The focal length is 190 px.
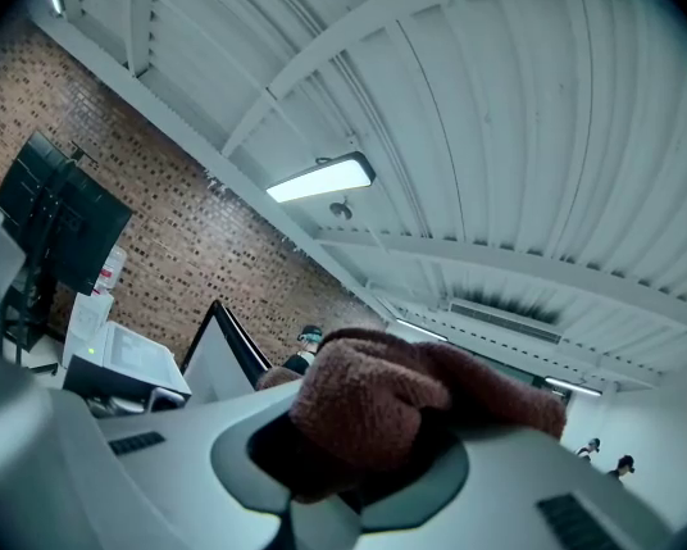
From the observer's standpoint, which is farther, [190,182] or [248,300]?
[248,300]

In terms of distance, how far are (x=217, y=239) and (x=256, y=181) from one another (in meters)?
0.837

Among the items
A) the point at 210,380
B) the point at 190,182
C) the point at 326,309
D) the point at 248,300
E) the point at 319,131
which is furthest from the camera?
the point at 326,309

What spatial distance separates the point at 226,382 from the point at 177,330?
8.068 feet

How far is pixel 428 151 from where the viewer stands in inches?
40.04

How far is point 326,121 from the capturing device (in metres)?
1.144

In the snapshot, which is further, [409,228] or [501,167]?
[409,228]

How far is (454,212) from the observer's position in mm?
1336

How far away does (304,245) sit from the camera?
277.7 cm

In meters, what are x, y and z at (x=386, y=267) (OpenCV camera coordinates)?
(0.658, -0.121, 2.945)

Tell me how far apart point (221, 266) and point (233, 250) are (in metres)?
0.236

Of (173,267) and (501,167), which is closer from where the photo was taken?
(501,167)

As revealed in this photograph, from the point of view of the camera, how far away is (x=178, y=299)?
1.766 m

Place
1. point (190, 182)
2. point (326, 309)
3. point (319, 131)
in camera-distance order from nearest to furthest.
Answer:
point (319, 131) → point (190, 182) → point (326, 309)

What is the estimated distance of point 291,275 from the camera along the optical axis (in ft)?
8.988

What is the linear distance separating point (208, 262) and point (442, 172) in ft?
7.782

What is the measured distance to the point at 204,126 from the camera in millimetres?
1524

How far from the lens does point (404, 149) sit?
3.576 ft

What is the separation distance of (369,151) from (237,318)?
235.9cm

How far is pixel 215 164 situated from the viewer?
5.708 feet

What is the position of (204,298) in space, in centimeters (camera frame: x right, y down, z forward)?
(-162.2, 25.8, 197.1)

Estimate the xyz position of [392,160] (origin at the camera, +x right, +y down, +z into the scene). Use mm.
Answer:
(339, -785, 1217)

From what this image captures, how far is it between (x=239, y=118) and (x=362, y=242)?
1.825m
